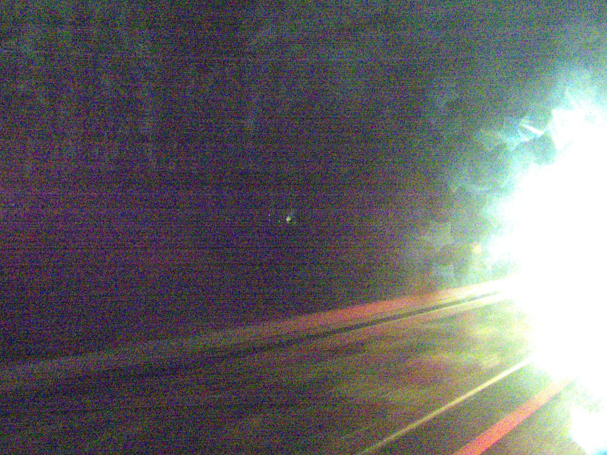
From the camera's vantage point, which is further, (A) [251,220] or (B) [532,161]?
(B) [532,161]

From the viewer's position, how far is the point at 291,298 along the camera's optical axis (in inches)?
1161

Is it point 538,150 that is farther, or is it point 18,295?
point 538,150

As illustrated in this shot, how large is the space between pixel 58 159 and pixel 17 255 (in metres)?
7.80

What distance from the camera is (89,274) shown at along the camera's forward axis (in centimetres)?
556

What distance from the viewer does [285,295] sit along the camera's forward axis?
1209 inches

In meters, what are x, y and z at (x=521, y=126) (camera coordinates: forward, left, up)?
(49.20, -27.22, 12.16)

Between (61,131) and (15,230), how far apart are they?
7825mm

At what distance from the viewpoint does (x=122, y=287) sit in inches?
236

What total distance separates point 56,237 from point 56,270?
44cm

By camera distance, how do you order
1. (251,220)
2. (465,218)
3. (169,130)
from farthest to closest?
(251,220) → (169,130) → (465,218)

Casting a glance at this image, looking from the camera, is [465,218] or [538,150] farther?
[538,150]

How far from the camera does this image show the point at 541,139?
155 ft

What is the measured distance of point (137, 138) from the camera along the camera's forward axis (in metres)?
58.0

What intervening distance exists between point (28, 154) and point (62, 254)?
742 centimetres

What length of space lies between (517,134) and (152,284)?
147ft

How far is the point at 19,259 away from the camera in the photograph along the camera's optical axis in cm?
539

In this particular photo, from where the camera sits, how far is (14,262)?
17.3 feet

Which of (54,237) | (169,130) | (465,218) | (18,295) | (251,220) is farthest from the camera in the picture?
(251,220)

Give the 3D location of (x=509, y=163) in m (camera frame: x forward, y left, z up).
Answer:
(50.33, -26.32, 7.81)

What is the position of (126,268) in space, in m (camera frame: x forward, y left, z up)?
(5.75, 2.51, -0.57)

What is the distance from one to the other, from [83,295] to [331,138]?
295 inches

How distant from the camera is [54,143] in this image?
1210cm
